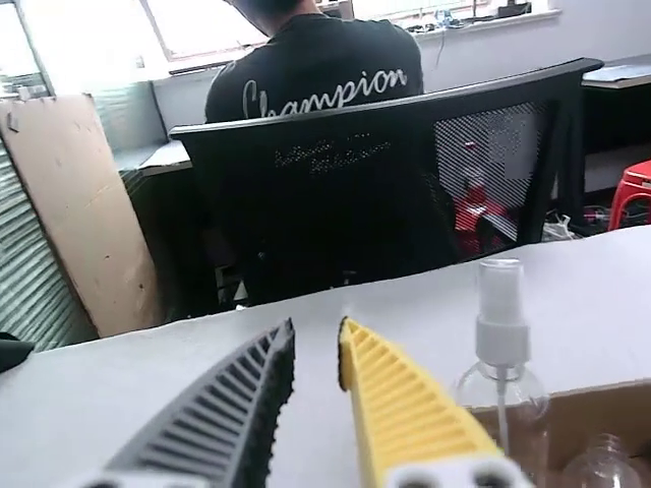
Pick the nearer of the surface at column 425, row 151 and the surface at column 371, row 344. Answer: That's the surface at column 371, row 344.
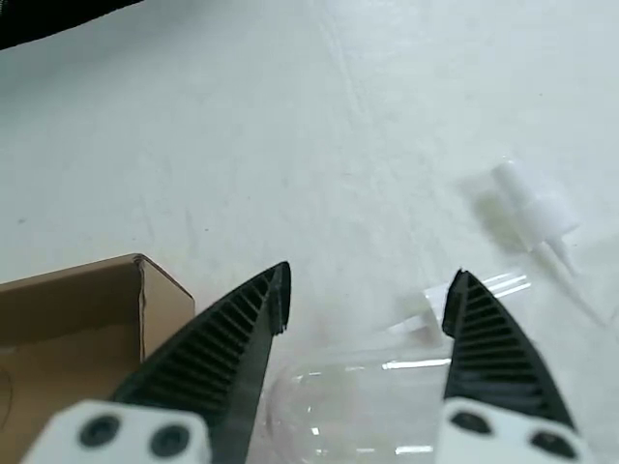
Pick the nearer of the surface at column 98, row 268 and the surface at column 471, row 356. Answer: That's the surface at column 471, row 356.
